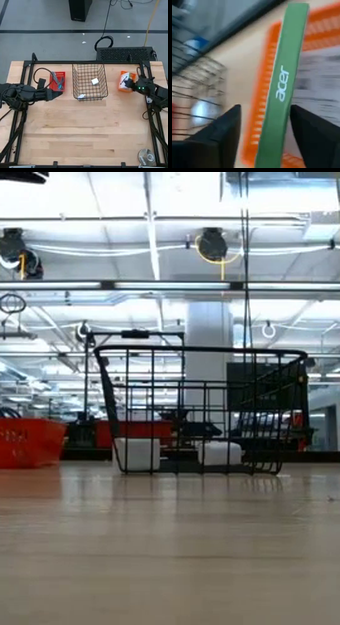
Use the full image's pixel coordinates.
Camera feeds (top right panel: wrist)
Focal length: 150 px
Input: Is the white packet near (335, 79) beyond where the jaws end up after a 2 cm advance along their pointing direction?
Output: yes
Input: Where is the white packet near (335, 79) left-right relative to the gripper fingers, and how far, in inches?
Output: 2.8 in right
